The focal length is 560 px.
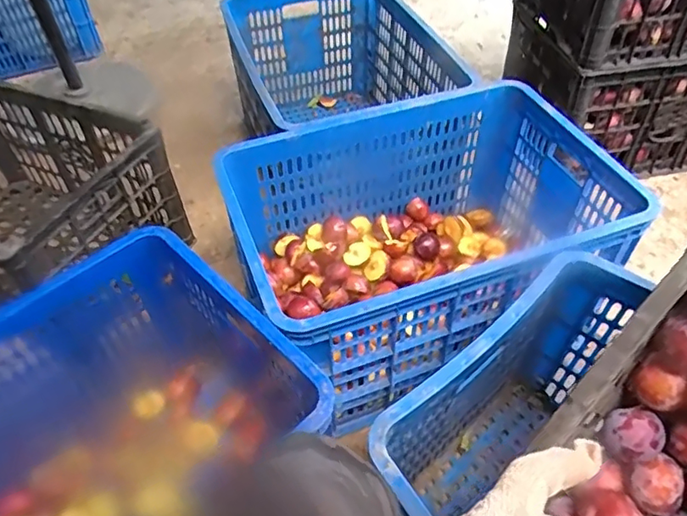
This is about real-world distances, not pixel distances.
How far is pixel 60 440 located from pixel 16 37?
46.62 inches

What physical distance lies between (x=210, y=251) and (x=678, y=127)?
1025mm

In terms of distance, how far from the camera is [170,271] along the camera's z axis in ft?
2.477

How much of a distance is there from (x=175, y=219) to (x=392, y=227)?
1.378 feet

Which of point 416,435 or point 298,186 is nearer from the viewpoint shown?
point 416,435

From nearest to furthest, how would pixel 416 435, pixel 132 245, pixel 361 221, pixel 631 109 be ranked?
pixel 416 435 → pixel 132 245 → pixel 361 221 → pixel 631 109

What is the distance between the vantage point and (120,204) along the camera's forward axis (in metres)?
0.901

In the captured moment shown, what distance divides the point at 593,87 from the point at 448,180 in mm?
348

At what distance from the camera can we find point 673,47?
1.062 m

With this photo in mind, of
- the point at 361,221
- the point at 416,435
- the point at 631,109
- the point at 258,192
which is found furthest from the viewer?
the point at 631,109

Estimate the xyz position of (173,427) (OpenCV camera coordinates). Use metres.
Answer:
(-0.244, 0.243, 0.801)

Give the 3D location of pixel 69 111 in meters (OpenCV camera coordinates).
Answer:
(-0.487, -0.260, 0.995)

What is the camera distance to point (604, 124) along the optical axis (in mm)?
1168

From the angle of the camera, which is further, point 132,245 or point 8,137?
point 8,137

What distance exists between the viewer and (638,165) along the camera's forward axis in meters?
1.268

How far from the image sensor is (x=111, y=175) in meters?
0.869

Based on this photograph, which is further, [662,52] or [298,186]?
[662,52]

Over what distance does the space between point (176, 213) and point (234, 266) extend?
0.156m

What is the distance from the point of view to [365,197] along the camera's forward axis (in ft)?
3.402

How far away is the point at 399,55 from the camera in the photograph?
52.89 inches

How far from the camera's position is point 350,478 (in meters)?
0.336

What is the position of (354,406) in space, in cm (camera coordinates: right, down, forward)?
(1.5, 21.4, 80.9)

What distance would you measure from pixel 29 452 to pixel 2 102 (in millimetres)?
645
